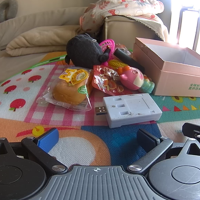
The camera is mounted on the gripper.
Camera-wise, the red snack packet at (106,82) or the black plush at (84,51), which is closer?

red snack packet

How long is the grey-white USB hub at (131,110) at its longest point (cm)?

8.9

